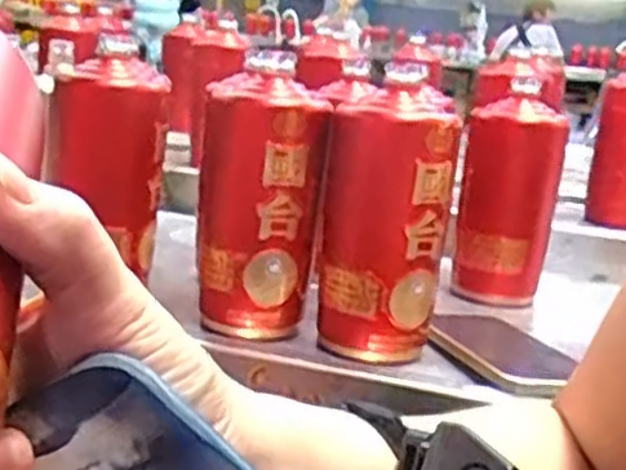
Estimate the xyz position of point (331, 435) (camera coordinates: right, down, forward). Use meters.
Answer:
(0.006, 0.066, 0.287)

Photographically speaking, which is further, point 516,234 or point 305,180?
point 516,234

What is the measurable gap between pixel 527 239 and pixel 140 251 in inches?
13.29

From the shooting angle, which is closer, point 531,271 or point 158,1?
point 531,271

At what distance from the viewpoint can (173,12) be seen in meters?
1.87

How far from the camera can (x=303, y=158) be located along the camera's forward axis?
0.58 metres

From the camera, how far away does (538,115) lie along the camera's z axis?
0.78 m

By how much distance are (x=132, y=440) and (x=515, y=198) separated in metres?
0.59

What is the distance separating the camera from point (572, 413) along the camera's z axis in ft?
1.22

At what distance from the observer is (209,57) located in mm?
1150

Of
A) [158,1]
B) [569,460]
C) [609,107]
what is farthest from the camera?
[158,1]

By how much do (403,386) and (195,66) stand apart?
2.298 ft

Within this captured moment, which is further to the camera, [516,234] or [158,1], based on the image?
[158,1]

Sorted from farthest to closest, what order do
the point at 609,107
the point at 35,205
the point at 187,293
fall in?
the point at 609,107 → the point at 187,293 → the point at 35,205

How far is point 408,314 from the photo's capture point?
22.65 inches

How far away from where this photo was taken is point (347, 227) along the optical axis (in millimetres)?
583

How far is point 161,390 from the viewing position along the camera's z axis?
8.51 inches

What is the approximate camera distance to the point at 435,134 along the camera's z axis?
0.56m

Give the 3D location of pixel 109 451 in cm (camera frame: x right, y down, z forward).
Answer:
(-5.1, 5.4, 21.7)

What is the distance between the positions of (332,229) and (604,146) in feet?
1.91

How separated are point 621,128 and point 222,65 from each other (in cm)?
50.8

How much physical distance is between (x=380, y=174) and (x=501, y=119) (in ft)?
0.71

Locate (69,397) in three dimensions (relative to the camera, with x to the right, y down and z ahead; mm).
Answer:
(-61, 41, 217)
